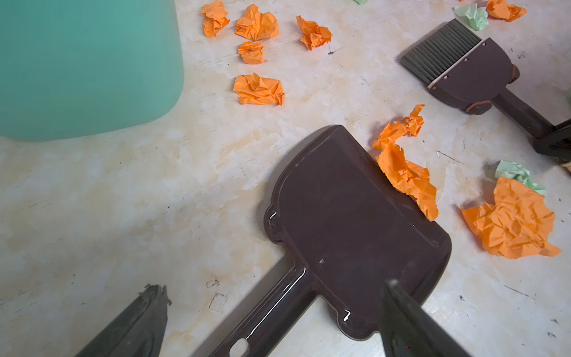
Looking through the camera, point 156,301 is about 0.088 m away.
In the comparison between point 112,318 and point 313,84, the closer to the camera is point 112,318.
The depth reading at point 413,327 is 0.079 m.
